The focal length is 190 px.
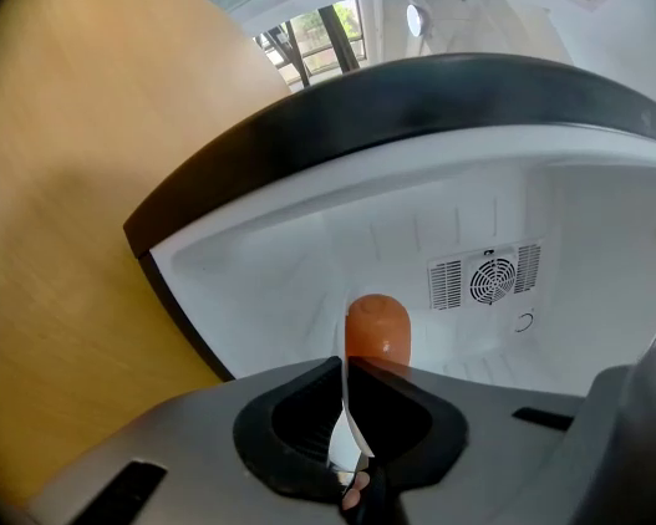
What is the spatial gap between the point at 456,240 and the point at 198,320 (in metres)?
0.291

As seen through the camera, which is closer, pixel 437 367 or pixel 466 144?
pixel 466 144

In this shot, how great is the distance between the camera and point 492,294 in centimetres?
24.0

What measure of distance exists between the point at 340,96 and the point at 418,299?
0.981ft

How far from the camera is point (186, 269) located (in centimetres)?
8.0

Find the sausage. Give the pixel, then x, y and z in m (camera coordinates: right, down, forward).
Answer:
(376, 327), at (0.030, 0.041, 0.111)

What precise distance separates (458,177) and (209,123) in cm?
30.3

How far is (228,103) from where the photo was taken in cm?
19.4

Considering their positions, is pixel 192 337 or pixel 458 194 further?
pixel 458 194

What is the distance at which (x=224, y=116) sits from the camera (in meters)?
0.188

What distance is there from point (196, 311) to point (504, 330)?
0.453 metres

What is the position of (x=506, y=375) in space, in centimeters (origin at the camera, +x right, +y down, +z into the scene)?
(31.5, 20.4, 22.1)

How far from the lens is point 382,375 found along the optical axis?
0.255 ft

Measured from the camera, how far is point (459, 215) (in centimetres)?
21.4

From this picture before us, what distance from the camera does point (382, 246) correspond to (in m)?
0.257

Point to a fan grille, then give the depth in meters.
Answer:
(486,279), 0.232 meters

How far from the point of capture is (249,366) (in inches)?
4.28

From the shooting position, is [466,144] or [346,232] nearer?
[466,144]

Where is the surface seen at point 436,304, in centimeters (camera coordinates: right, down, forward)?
(17.7, 6.9, 27.5)
